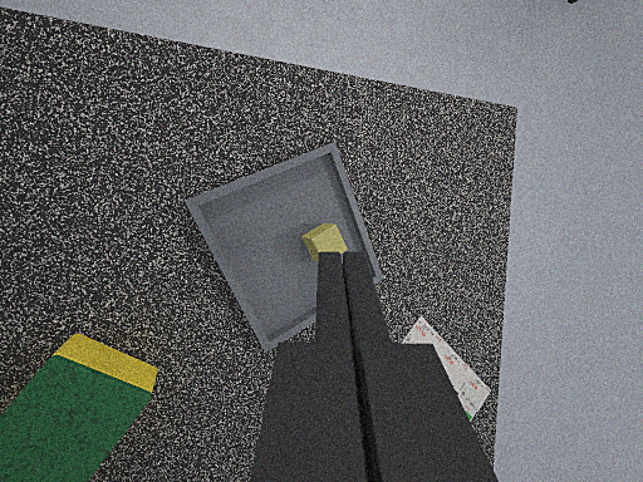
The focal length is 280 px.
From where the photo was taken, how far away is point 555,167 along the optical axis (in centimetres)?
187.3

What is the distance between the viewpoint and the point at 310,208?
27.5 centimetres

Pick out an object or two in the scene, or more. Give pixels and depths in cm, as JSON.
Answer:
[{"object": "sponge", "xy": [73, 413], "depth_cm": 18.3}, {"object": "cube", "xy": [324, 240], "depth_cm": 25.4}, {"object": "tray", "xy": [271, 241], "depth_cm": 26.3}]

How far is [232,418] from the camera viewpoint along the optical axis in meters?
0.269

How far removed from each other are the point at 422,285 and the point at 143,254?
0.999 feet

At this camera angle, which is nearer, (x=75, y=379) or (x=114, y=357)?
(x=75, y=379)

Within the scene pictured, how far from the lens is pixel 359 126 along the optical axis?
11.43 inches

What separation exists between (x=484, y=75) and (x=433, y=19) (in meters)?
0.425

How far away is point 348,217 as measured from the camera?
0.293 metres

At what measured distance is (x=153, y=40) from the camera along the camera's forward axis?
21.2cm

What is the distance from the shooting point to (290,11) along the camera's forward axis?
1071mm

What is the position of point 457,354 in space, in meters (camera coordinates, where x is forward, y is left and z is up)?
(0.391, -0.194, -0.162)

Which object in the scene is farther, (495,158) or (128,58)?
(495,158)

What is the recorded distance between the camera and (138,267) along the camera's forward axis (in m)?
0.224

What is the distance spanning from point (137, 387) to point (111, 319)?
0.059 metres

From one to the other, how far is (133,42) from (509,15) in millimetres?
2111

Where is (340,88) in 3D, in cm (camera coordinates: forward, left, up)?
(27.7, -2.0, 15.4)

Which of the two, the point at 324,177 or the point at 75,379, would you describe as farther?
the point at 324,177
